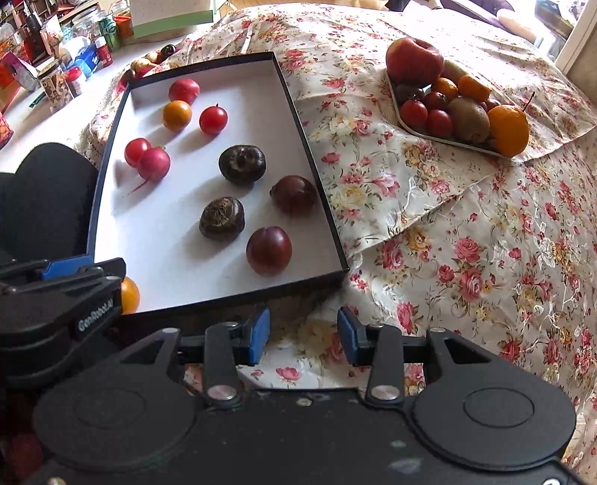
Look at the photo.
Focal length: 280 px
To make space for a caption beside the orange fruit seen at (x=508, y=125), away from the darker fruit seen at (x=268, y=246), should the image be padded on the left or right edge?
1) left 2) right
2

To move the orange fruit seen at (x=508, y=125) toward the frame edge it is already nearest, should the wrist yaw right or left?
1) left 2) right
1

